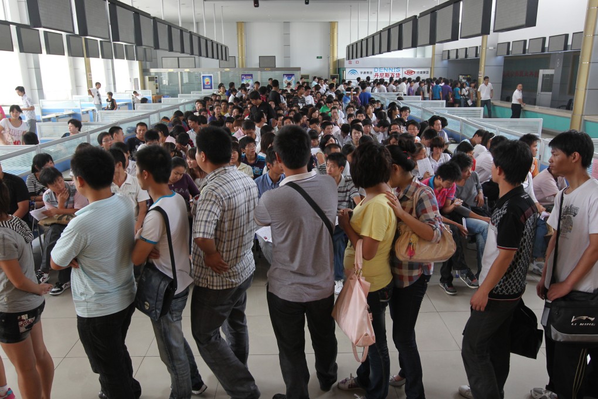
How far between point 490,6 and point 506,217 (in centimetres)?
444

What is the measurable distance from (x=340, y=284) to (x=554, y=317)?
220 centimetres

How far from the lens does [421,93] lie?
17953mm

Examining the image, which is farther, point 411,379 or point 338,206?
point 338,206

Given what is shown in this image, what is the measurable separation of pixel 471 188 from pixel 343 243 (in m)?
1.51

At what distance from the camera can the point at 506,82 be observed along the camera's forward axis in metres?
19.6

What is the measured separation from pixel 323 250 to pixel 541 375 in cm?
192

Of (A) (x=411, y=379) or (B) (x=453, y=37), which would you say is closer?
(A) (x=411, y=379)

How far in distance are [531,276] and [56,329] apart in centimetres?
454

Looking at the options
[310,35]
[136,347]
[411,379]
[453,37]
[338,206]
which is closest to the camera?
[411,379]

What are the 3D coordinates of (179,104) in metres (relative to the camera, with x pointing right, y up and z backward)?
(-3.49, 2.77, -12.64)

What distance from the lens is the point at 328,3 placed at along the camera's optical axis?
18984mm

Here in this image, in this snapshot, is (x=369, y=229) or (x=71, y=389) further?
(x=71, y=389)

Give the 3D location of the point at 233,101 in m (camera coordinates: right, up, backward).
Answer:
(-1.90, 2.85, -12.55)

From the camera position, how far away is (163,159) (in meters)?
2.21

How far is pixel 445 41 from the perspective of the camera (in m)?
6.97

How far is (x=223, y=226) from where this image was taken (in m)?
2.28

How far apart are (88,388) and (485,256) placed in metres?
2.62

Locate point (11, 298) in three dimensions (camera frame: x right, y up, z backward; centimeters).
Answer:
(-150, -52, -225)

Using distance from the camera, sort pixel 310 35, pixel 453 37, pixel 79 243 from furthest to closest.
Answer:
pixel 310 35 > pixel 453 37 > pixel 79 243

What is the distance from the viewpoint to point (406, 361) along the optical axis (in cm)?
247

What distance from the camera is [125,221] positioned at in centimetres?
220

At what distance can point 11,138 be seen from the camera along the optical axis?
856 cm
